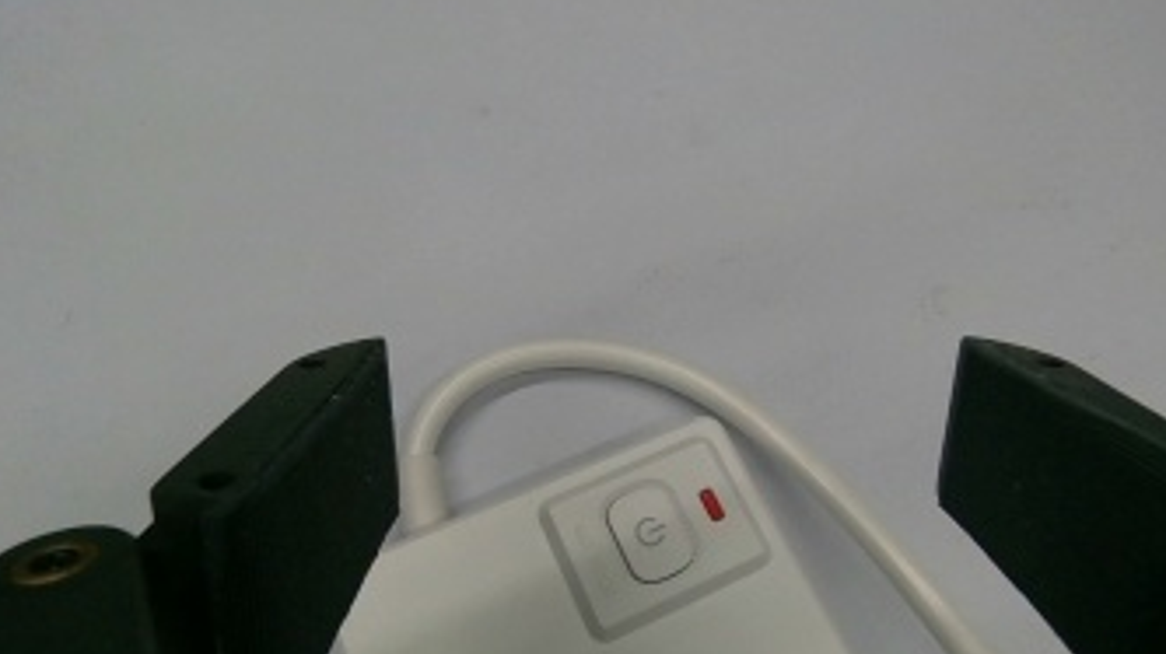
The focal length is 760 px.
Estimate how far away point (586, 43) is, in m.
0.242
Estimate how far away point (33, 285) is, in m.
0.193
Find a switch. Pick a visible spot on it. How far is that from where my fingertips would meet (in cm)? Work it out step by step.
Where the fingertips would meet: pixel (684, 428), depth ≈ 11.4 cm
Switch: pixel (649, 526), depth ≈ 14.8 cm
Ahead = object depth − fingertip depth = 14.8 − 11.4 = 3.4 cm
Right of the fingertips ≈ -0.4 cm
Down from the fingertips ≈ 2.1 cm
Total distance = √(ahead² + right² + down²) = √(3.4² + (-0.4)² + 2.1²) = 4.0 cm
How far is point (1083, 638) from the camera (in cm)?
8.4
